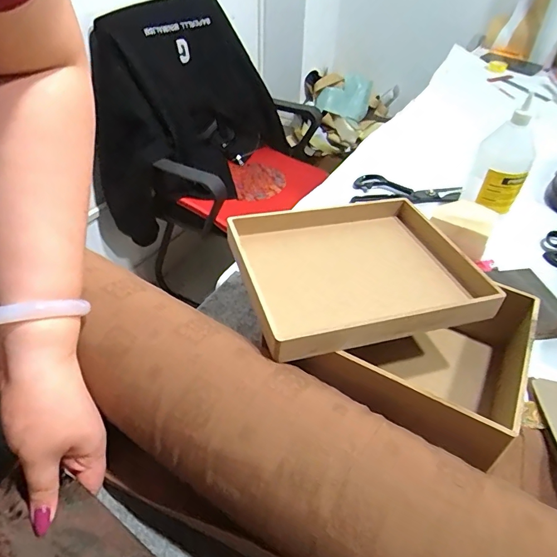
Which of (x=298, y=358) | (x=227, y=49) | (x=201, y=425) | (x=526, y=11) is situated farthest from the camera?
(x=227, y=49)

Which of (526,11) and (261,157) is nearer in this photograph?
(526,11)

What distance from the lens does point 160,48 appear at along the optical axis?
1.159m

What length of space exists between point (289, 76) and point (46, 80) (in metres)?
1.413

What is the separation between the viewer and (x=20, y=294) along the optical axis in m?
0.310

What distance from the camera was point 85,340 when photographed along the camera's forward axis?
36.4 cm

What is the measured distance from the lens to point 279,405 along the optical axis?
0.311 meters

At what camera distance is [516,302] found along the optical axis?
0.445m

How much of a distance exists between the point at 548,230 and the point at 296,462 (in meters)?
0.539

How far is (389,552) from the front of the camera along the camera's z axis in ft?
0.827

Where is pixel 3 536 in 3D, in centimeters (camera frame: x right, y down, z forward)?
(-20.3, 19.0, 31.4)

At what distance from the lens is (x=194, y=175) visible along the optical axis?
1043 millimetres

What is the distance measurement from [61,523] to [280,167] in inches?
45.70

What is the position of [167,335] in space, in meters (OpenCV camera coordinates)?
(-0.093, 0.047, 0.357)

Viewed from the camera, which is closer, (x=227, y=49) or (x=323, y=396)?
(x=323, y=396)

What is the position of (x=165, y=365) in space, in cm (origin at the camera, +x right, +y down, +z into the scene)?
(-9.0, 6.9, 34.2)

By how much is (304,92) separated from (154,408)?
1.494 meters

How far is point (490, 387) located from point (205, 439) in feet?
1.076

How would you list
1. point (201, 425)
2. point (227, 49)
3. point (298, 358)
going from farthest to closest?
point (227, 49), point (298, 358), point (201, 425)

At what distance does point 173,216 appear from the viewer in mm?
1201

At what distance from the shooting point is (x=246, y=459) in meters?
0.294

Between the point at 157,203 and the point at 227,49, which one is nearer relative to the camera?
the point at 157,203

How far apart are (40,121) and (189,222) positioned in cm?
88.7
